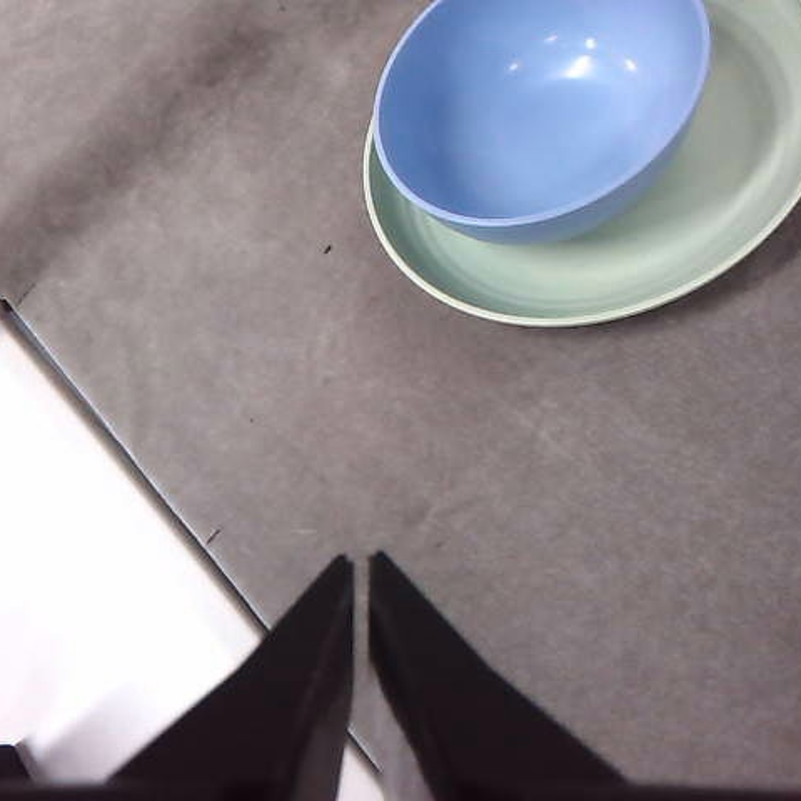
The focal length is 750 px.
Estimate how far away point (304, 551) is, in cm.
34.5
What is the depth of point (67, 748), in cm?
35.9
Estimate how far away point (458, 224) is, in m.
0.316
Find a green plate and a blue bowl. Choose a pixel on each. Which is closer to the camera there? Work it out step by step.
Green plate: at (753, 149), depth ≈ 31.2 cm
Blue bowl: at (531, 117), depth ≈ 36.6 cm
Compare the depths: 31.2 < 36.6
Closer: green plate
